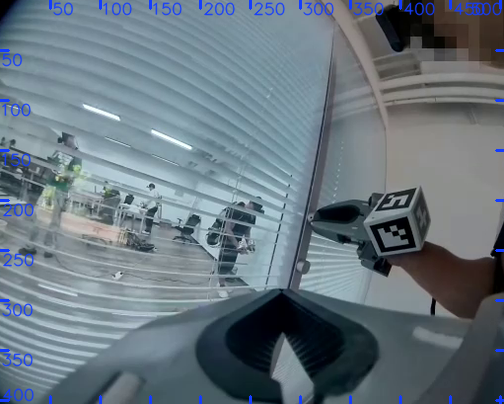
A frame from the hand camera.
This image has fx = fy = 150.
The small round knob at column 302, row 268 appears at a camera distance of 29.5 cm.
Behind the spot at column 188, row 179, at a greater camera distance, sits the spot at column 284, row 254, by 10.2 cm.
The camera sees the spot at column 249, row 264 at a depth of 25.8 cm.
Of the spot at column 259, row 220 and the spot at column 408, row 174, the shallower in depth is the spot at column 259, row 220.
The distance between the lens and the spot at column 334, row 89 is 42.4 cm.
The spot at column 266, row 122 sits 27.2 cm from the camera.
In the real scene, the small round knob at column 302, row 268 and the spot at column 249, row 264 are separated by 12.6 cm, point to point.
